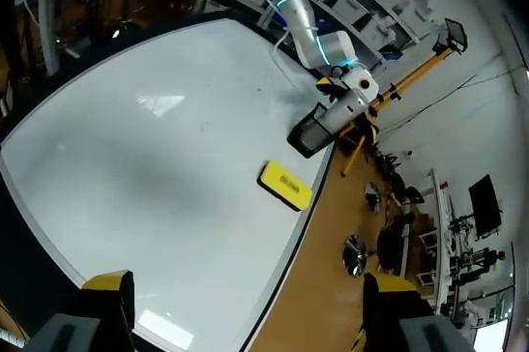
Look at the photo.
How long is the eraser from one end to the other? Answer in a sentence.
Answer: Lengthwise, the eraser comes in at around 11.5 centimetres.
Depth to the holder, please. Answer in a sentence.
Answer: The distance from the camera to the holder is 41.5 centimetres.
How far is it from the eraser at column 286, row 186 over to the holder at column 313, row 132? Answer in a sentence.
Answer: The segment joining the eraser and the holder has a length of 14.1 centimetres.
